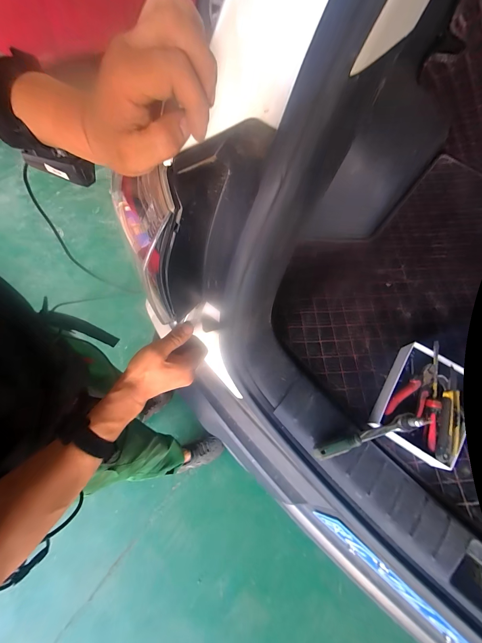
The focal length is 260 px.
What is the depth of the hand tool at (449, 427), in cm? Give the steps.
Opposite edges: (452, 390), (445, 464)
Actual size across the view ≈ 13.6 cm
Size in pixels = √((452 - 445)² + (464 - 390)²) = 74 px
Distance from the camera = focal length × actual size / size in pixels = 260 × 13.6 / 74 = 47.8 cm
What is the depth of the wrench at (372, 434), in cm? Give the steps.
Opposite edges: (313, 455), (423, 418)
Actual size across the view ≈ 20.4 cm
Size in pixels = √((423 - 313)² + (455 - 418)²) = 116 px
Distance from the camera = focal length × actual size / size in pixels = 260 × 20.4 / 116 = 45.7 cm
